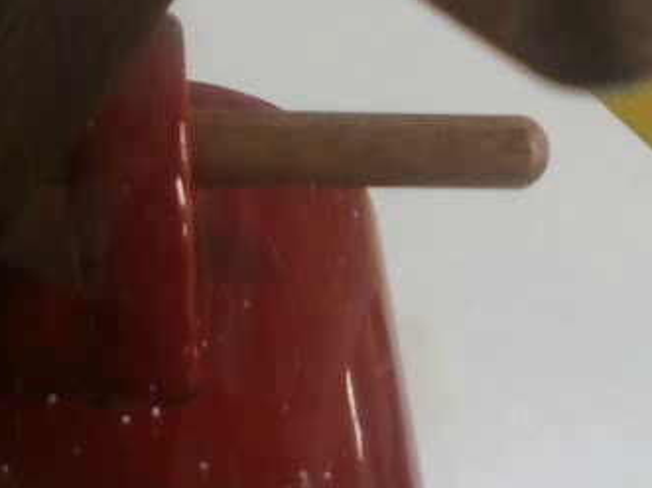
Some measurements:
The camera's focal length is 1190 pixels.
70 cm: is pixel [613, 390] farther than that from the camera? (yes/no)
no
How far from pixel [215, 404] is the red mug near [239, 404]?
They're about 0.3 cm apart.
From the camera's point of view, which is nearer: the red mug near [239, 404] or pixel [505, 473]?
The red mug near [239, 404], it seems.
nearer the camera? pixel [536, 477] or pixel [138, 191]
I'd say pixel [138, 191].
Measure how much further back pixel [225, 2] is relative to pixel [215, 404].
Just about 25.3 cm.
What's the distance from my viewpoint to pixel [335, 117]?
It's roughly 14.7 cm from the lens.
